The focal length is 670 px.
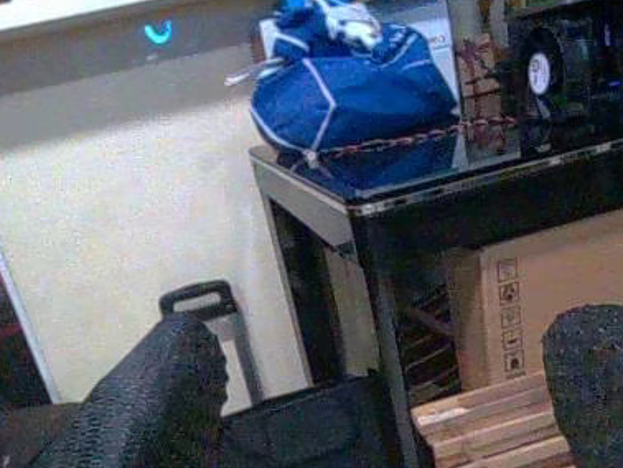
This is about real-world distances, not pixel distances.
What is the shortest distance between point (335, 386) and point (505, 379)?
466mm

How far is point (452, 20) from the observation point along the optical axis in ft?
4.61

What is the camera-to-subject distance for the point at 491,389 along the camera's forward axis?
68.8 centimetres

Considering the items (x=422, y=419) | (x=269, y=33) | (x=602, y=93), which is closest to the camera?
(x=422, y=419)

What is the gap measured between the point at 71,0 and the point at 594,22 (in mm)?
766

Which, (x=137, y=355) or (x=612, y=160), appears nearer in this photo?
(x=137, y=355)

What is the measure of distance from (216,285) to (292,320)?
0.570 ft

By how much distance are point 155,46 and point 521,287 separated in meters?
0.83

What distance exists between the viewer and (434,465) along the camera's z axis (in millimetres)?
748

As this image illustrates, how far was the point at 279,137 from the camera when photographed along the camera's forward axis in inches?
40.49

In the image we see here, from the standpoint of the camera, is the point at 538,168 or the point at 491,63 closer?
the point at 538,168

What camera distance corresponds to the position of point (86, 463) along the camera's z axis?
0.07 meters

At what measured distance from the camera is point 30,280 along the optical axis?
4.212 feet

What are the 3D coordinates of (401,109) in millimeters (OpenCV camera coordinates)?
(131, -179, 997)

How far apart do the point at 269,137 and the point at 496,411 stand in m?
0.59

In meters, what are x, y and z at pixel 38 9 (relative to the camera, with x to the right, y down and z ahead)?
(-0.414, -0.339, 1.082)

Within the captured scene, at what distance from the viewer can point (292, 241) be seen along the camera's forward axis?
131.2 cm

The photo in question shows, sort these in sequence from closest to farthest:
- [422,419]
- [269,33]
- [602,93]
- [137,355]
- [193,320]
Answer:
[137,355] → [193,320] → [422,419] → [602,93] → [269,33]

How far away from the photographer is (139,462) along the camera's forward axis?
6.9 cm

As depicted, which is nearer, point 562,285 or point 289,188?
point 562,285

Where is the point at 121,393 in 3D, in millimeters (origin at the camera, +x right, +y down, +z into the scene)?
(-21, 18, 75)

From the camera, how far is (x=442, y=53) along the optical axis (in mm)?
1248

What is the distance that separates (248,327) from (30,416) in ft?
1.49
